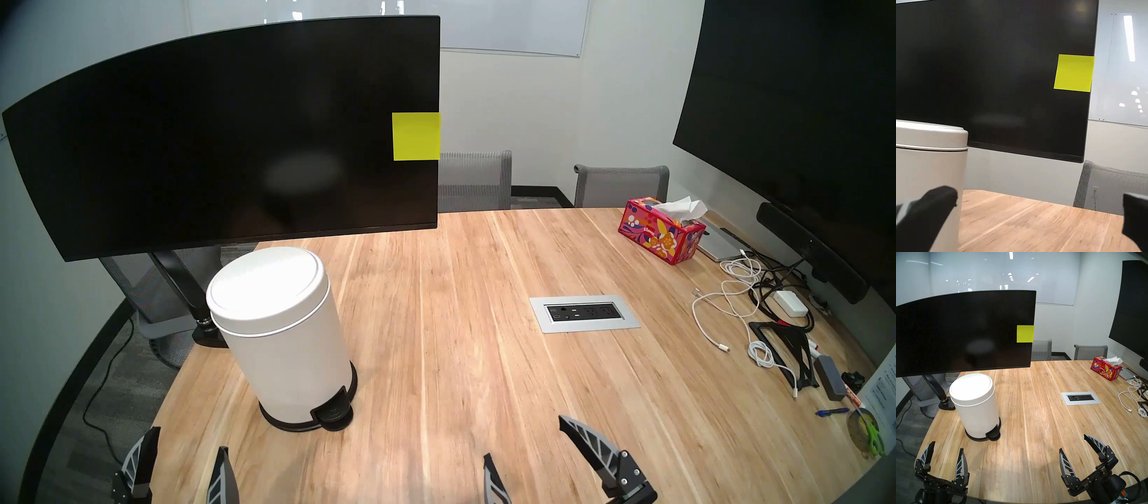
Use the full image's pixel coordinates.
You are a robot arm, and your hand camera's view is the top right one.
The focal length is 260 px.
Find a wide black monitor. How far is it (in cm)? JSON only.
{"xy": [959, 71], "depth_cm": 61.4}
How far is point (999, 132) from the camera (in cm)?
59.0
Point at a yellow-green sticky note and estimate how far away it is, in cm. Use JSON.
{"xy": [1072, 71], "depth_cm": 53.7}
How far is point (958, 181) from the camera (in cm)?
44.1
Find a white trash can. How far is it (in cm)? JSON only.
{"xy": [913, 170], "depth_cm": 37.2}
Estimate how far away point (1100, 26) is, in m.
2.920
